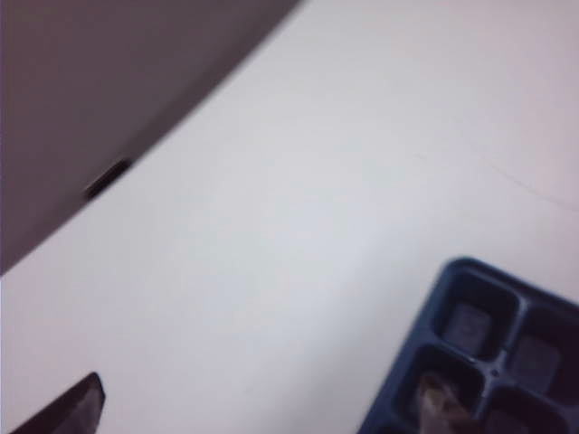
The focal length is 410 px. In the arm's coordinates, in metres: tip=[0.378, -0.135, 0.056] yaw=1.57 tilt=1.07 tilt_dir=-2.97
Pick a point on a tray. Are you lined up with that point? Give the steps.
Tray: pixel (506, 344)
Spot straight below the gripper: (343, 423)
Offset right in the picture ≈ 0.070 m
Offset up in the picture ≈ 0.028 m
Picture right, in the arm's axes = (cos(yaw), sin(yaw)) = (cos(1.57), sin(1.57)) = (0.001, 1.000)
Picture up, in the arm's axes = (-sin(yaw), cos(yaw)) = (-1.000, 0.001)
Move = offset right × picture right + offset up × picture up = 0.070 × (0.001, 1.000) + 0.028 × (-1.000, 0.001) = (-0.028, 0.070) m
New position = tip + move = (0.378, -0.135) + (-0.028, 0.070) = (0.350, -0.065) m
Length of the move = √((-0.028)² + 0.070²) = 0.075 m
Lined up (within 0.02 m)? 0.075 ≥ 0.02, so no
